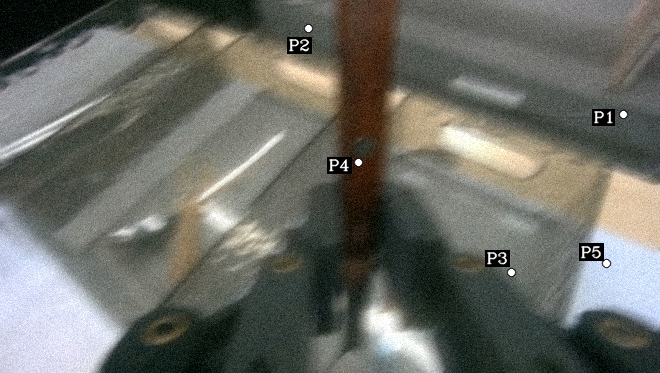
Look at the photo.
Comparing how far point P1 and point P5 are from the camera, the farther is point P1.
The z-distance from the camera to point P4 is 0.084 metres.
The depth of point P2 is 1.710 metres.
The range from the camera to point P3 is 0.270 metres.
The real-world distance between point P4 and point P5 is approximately 0.292 metres.
